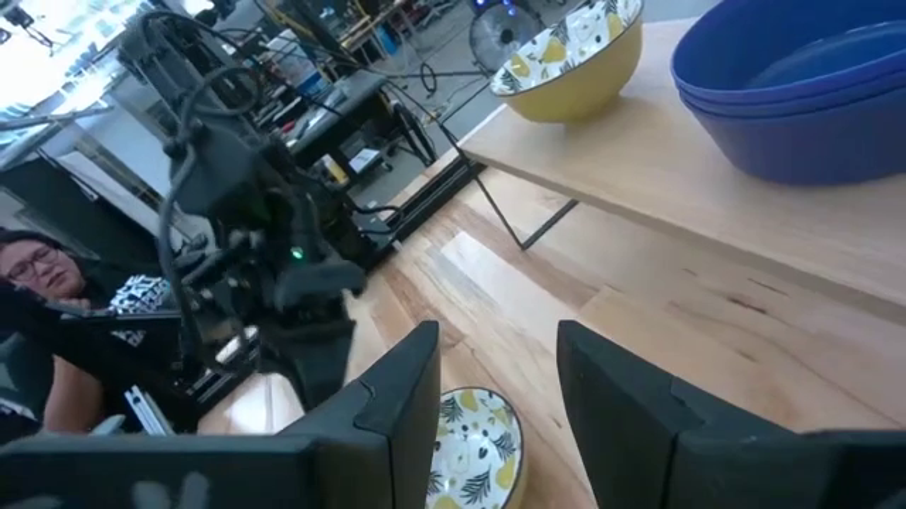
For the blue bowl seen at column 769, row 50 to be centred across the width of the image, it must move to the left.
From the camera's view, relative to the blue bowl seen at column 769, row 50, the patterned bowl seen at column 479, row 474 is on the left.
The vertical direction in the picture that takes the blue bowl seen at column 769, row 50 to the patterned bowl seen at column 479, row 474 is down.
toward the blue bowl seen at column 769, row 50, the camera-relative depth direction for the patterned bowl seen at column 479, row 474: closer
